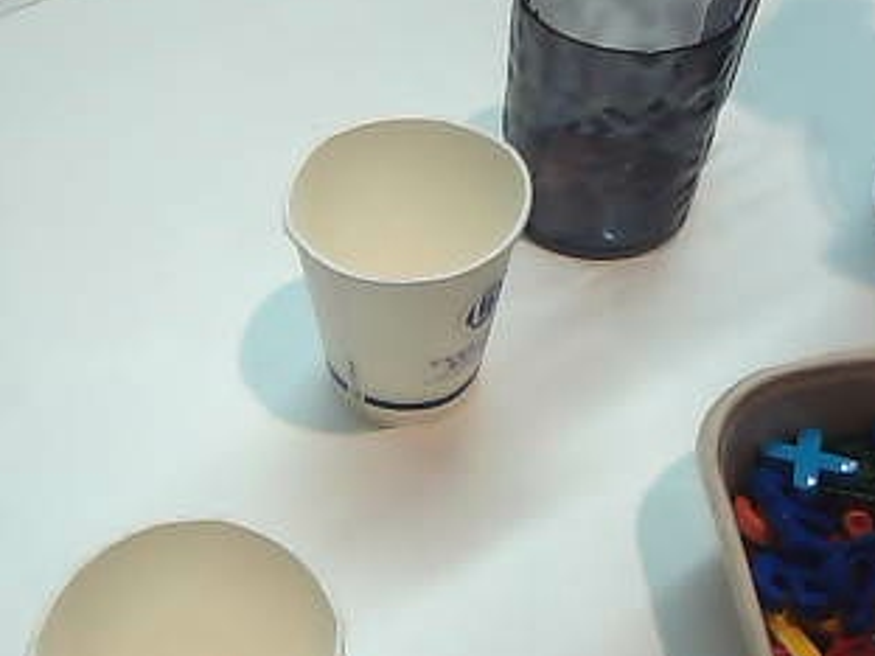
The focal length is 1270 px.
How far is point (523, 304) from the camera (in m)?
0.466
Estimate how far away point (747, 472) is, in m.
0.388
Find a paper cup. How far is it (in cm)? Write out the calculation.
Position in the image: (408, 211)
Edge pixels: (346, 400), (435, 122)
Apparent span = sqrt((435 - 346)^2 + (400 - 122)^2) = 292 px
Real span ≈ 9.7 cm
Distance from the camera = focal length * real span / apparent span = 1270 * 9.7 / 292 = 42.2 cm
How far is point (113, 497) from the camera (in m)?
0.427
